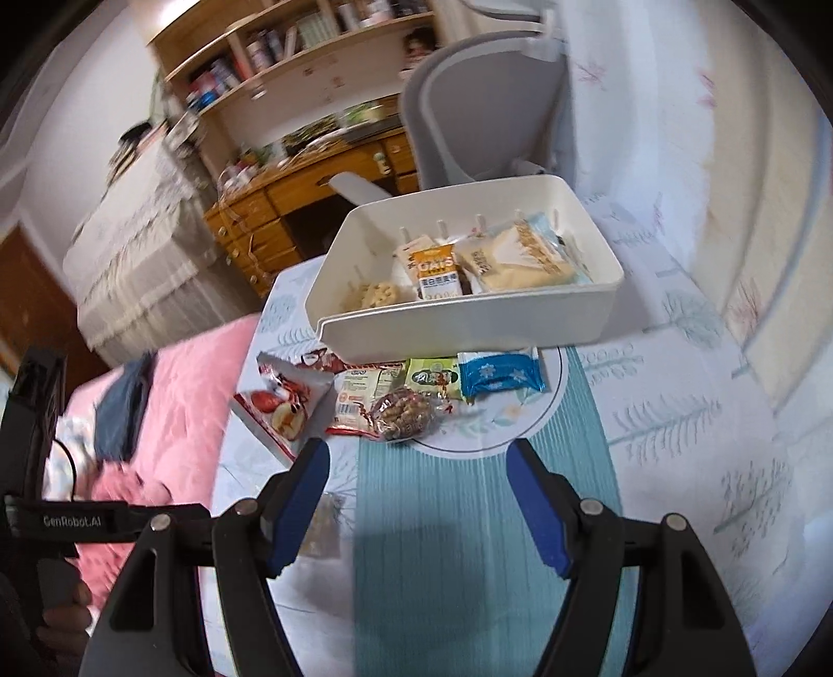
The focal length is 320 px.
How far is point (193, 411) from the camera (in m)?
0.615
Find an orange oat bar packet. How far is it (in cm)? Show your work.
Location: (438, 271)
Opposite edges: (417, 278), (457, 269)
Size in the image = √((457 - 417)² + (278 - 269)²) = 41 px
Physical size ≈ 4.6 cm
Depth = focal length · physical size / size in the image = 320 · 4.6 / 41 = 35.9 cm
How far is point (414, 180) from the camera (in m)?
1.054
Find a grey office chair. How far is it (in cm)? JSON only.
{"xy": [484, 115], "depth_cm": 45.4}
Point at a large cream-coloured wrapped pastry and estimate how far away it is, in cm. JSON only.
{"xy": [521, 261], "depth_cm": 30.8}
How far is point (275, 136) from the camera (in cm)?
123.6
